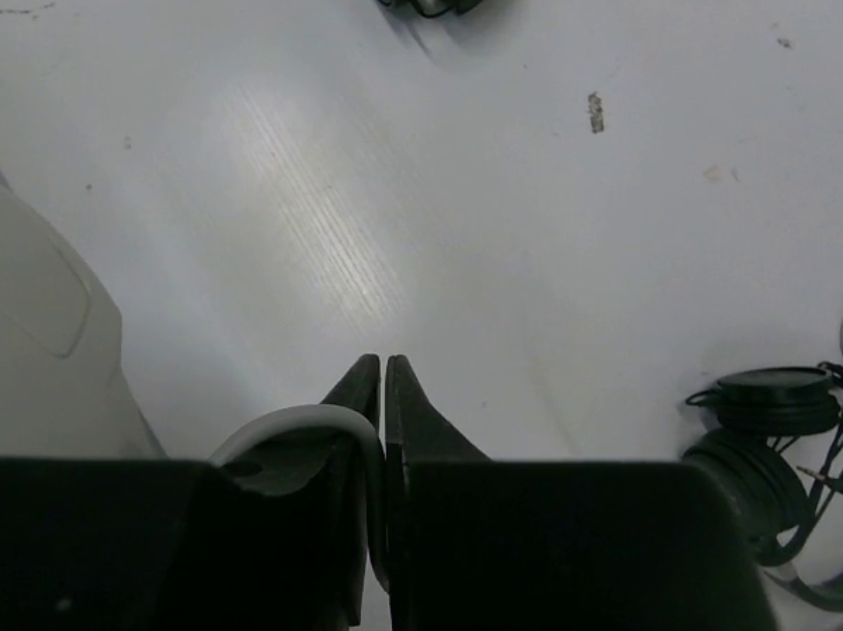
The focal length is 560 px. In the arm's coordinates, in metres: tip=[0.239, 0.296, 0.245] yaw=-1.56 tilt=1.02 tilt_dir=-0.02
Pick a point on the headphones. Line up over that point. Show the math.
Headphones: pixel (766, 407)
Where the gripper would land: (377, 373)
Offset right in the image ≈ 0.237 m
Offset up in the image ≈ -0.020 m
Image right, in the arm's axes = (cos(yaw), sin(yaw)) = (cos(-1.56), sin(-1.56)) = (0.011, -1.000)
Image up, in the arm's axes = (-sin(yaw), cos(yaw)) = (1.000, 0.011)
Move = offset right · image right + offset up · image up = 0.237 · (0.011, -1.000) + (-0.020) · (1.000, 0.011) = (-0.017, -0.237) m
Target = tip + move = (0.239, 0.296) + (-0.017, -0.237) = (0.222, 0.059) m
Distance to move = √((-0.017)² + (-0.237)²) = 0.238 m
Lined up to begin with (within 0.02 m)? 0.238 ≥ 0.02, so no
